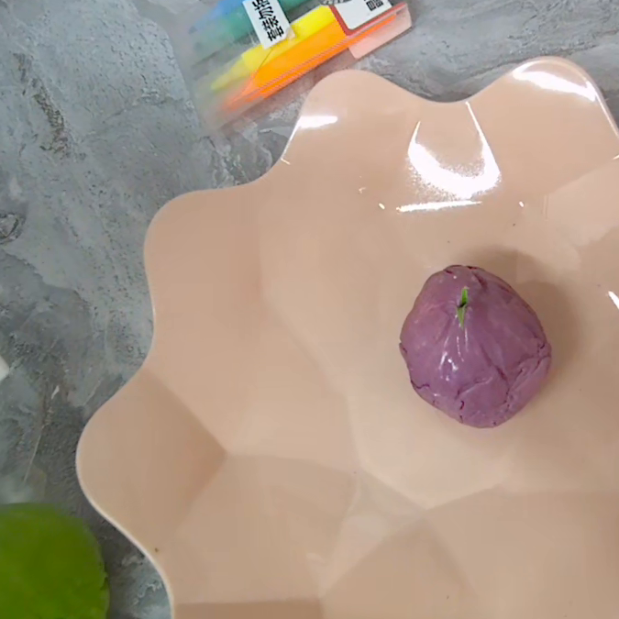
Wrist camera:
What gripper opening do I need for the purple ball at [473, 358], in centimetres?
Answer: 5.6 centimetres
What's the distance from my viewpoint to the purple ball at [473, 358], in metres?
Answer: 0.222 metres
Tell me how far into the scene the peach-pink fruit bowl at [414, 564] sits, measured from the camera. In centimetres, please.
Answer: 23.6 centimetres
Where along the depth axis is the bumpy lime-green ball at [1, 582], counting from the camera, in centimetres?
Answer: 23.1 centimetres
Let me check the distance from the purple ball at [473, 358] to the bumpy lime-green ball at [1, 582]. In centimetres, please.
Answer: 19.3 centimetres
